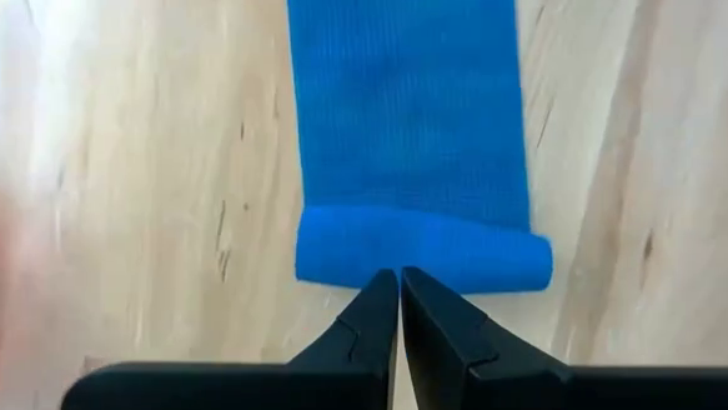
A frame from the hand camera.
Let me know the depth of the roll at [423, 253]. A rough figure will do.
7in.
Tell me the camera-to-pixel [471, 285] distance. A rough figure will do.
7in.
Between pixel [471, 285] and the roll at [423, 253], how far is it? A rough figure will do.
1in.
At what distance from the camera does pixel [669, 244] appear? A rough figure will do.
7in.
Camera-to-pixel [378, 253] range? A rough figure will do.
7in.
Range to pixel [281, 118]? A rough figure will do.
7in.
